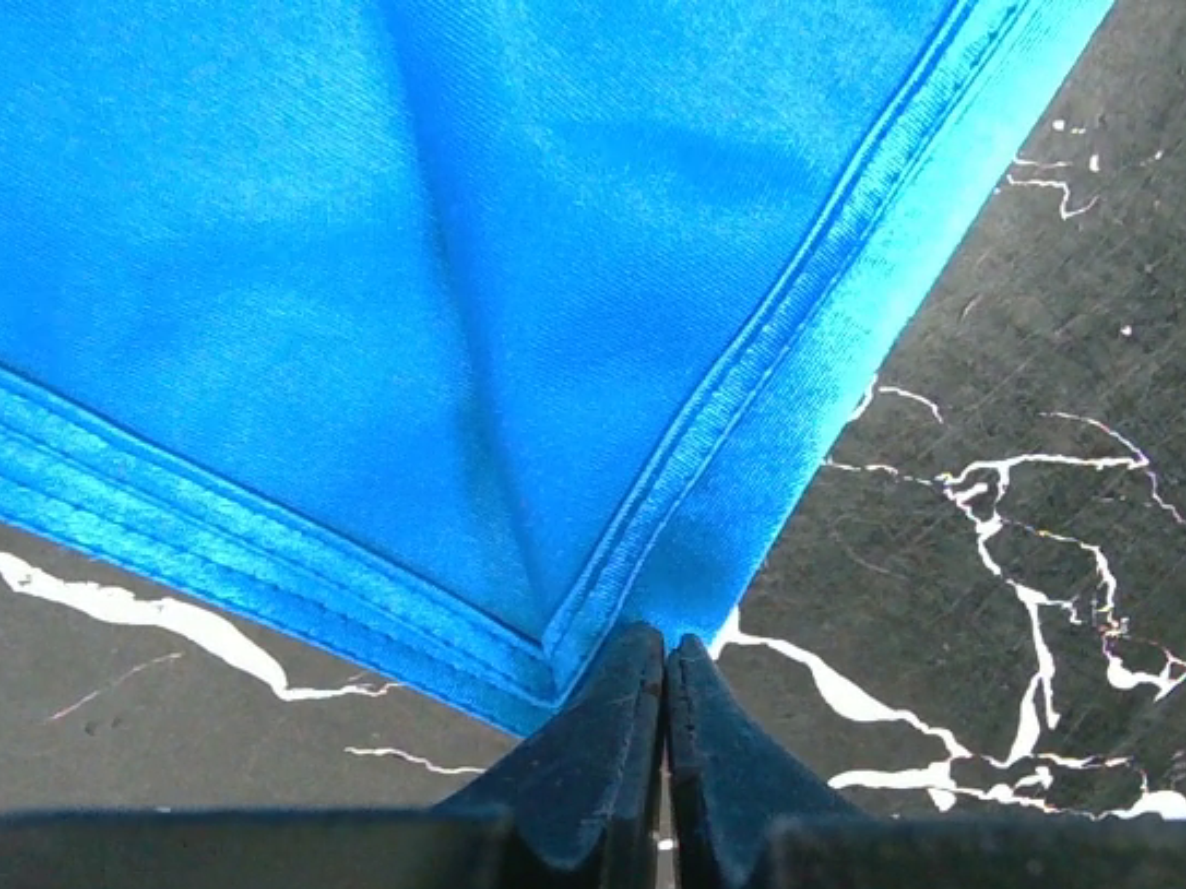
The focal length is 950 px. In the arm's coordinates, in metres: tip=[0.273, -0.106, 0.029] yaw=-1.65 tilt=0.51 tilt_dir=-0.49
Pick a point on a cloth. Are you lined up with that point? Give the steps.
Cloth: at (376, 306)
Spot straight below the gripper: (649, 613)
Gap right in the picture ≈ -0.038 m
Gap up in the picture ≈ 0.052 m
Picture right, in the arm's axes = (cos(yaw), sin(yaw)) = (cos(-1.65), sin(-1.65)) = (-0.079, -0.997)
Picture up, in the arm's axes = (-sin(yaw), cos(yaw)) = (0.997, -0.079)
Move = gap right * picture right + gap up * picture up = -0.038 * (-0.079, -0.997) + 0.052 * (0.997, -0.079) = (0.055, 0.034) m
Target = tip + move = (0.273, -0.106) + (0.055, 0.034) = (0.328, -0.072) m
Distance to move = sqrt(0.055^2 + 0.034^2) = 0.065 m
Lined up (within 0.02 m)? 0.065 >= 0.02, so no
